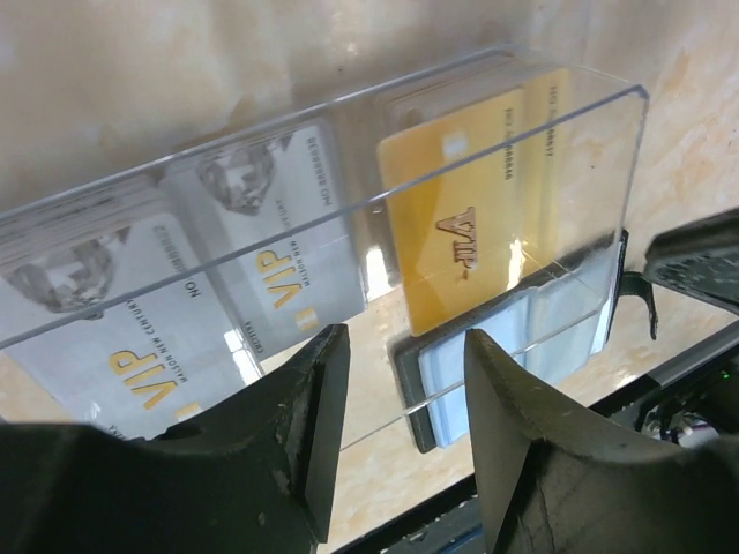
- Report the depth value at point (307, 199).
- ~17.3 centimeters.
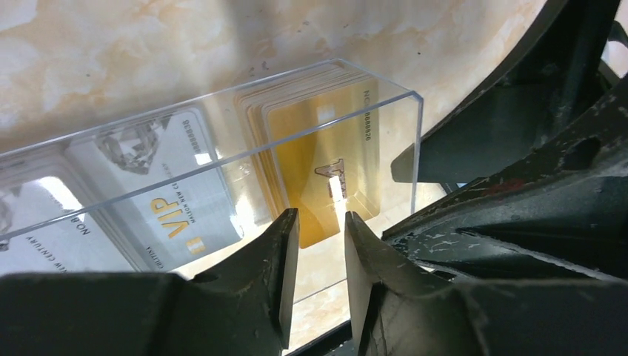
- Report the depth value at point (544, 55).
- ~11.7 centimeters.
